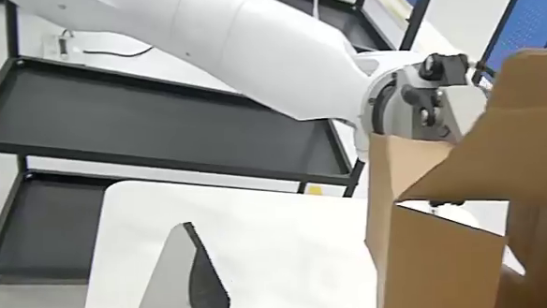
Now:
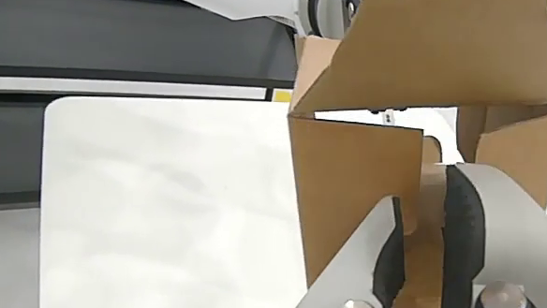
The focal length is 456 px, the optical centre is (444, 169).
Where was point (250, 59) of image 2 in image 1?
[290, 155]
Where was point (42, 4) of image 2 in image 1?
[108, 97]
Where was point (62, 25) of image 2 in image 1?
[123, 117]
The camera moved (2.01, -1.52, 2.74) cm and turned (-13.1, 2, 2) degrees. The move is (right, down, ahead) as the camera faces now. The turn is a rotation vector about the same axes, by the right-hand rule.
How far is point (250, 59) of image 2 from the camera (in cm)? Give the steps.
In image 1: (290, 155)
Lens distortion: small
With the camera's turn undone = (290, 155) rotated by (13.1, -2, -2) degrees = (264, 53)
Parallax in x = 264 − 250 = 14 px
Pixels from centre = 264 − 444 = -180 px
Depth = (focal length × move right − pixels from centre × move ahead) ÷ parallax = (456 × 2.01 − (-180) × 2.74) ÷ 14 = (916.56 − (-493.2)) ÷ 14 = 1409.76 ÷ 14 = 100.7 cm
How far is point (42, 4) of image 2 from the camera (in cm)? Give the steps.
In image 1: (108, 97)
Lens distortion: too large to triangulate
Depth ≈ 87.9 cm
